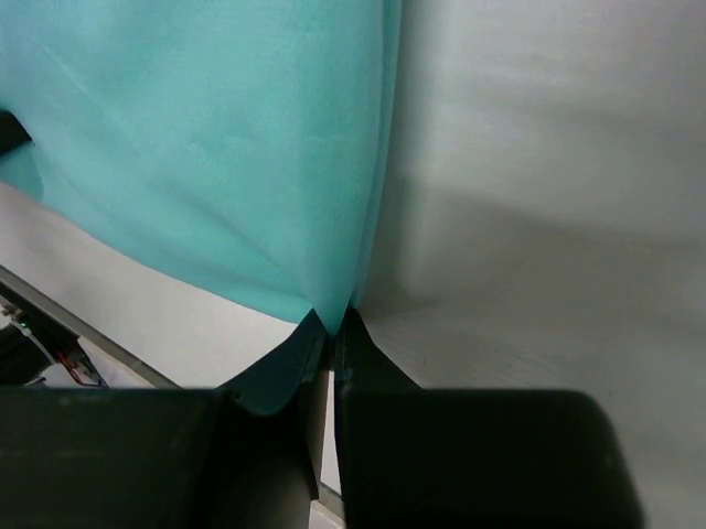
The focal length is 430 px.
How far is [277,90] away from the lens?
10.9 cm

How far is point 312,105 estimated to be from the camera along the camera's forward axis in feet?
0.344

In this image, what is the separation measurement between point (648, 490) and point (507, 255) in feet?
0.279

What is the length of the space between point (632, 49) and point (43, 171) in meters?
0.262

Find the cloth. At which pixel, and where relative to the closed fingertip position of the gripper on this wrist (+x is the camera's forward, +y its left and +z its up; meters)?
(221,143), offset (-0.015, 0.035, 0.056)

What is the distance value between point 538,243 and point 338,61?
0.061 meters

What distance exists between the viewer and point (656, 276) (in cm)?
8.8

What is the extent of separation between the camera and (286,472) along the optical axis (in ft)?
0.197

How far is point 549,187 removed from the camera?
90 millimetres

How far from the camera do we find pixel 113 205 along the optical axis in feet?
0.660

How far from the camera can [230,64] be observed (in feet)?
0.374

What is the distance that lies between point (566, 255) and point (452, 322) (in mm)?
41

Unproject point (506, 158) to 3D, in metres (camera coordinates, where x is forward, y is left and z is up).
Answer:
(0.091, -0.032, 0.024)

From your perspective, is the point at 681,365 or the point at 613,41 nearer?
the point at 613,41

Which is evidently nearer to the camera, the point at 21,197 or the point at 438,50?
the point at 438,50

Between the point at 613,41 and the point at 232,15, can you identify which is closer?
the point at 613,41

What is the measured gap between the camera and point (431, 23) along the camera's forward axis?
83 mm

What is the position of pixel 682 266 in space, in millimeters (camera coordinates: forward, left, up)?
(84, -65, 1)
